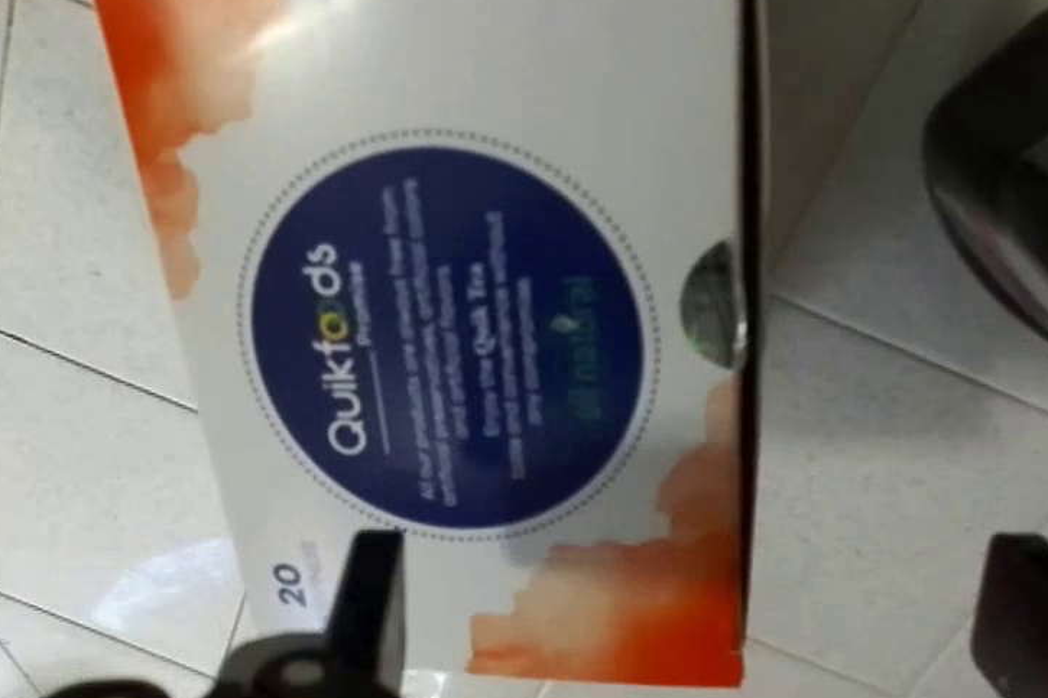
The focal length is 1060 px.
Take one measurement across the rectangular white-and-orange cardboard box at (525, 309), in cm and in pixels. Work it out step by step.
Physical size ≈ 9.5 cm
Edges: (172, 309), (753, 309)
Size in pixels = 753 − 172 = 581 px
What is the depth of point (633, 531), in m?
0.180
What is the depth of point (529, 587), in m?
0.190
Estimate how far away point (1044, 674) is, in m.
0.140
